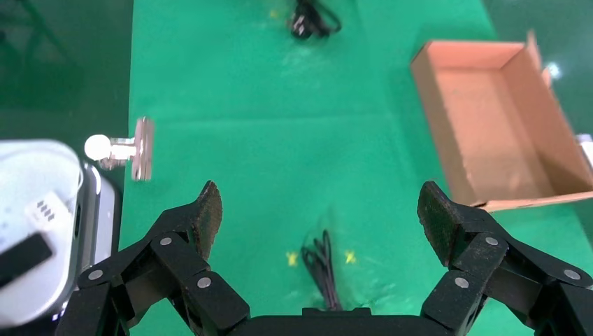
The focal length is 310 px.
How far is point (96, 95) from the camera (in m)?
1.132
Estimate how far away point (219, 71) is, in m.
0.398
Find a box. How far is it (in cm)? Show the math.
Pixel: (436, 126)
Endpoints: (434, 143), (559, 104)
Apparent span = sqrt((559 - 434)^2 + (143 - 104)^2) = 131 px
Actual span: about 19.1 cm
Depth = focal length * actual span / apparent span = 310 * 19.1 / 131 = 45.2 cm
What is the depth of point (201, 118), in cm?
36.7
